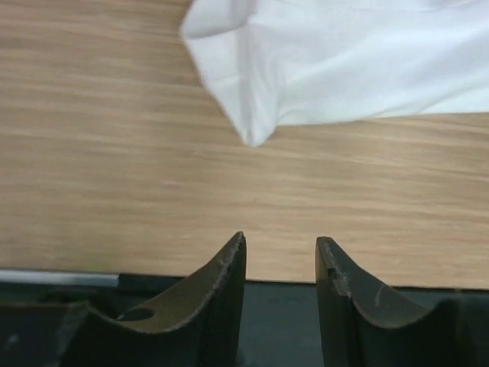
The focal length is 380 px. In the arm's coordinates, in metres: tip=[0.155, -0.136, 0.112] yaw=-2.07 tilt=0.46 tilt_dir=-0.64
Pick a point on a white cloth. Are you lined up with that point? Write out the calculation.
White cloth: at (296, 42)
Spot straight below the gripper: (272, 155)
Gap right in the image ≈ 0.015 m
Gap up in the image ≈ 0.069 m
Image right, in the arm's axes = (cos(yaw), sin(yaw)) = (cos(-2.07), sin(-2.07)) = (-0.479, -0.878)
Image up, in the arm's axes = (-sin(yaw), cos(yaw)) = (0.878, -0.479)
Move = gap right × image right + gap up × image up = 0.015 × (-0.479, -0.878) + 0.069 × (0.878, -0.479) = (0.053, -0.046) m
Goal = tip + move = (0.155, -0.136) + (0.053, -0.046) = (0.208, -0.182) m
Length of the move = √(0.053² + (-0.046)²) = 0.070 m
Lined up (within 0.02 m)? 0.070 ≥ 0.02, so no
